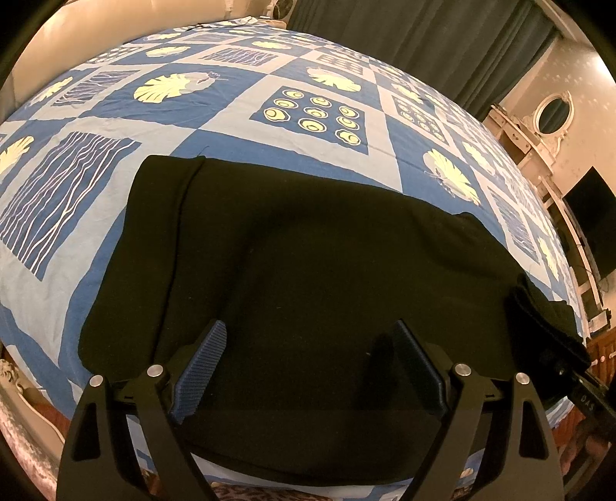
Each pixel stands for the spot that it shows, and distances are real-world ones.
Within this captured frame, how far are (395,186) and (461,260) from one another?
10.4 centimetres

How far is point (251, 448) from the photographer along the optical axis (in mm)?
76

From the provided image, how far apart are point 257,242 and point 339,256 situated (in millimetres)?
50

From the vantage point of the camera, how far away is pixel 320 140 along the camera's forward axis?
23.5 centimetres

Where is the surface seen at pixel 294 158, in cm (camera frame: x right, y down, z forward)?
(-1.3, -9.0, 20.3)

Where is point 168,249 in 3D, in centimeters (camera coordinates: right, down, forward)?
(-7.5, -0.4, 11.0)

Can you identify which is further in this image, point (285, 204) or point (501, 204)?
point (501, 204)

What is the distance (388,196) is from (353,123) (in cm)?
18.3

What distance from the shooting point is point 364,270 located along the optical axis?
0.468ft

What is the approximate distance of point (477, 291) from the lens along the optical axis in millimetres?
170

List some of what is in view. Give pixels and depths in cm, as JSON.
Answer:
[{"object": "smooth printed cloth bedspread", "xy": [239, 127], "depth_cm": 21.0}]

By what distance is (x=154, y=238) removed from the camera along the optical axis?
0.110 metres

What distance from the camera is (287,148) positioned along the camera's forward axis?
210 mm

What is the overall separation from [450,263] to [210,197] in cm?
18.6

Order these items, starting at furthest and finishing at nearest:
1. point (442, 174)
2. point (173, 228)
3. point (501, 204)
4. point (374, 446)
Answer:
1. point (501, 204)
2. point (442, 174)
3. point (173, 228)
4. point (374, 446)

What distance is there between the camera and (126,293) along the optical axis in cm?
9.4

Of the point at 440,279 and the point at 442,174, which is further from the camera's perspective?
the point at 442,174

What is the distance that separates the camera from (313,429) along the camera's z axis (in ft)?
0.288
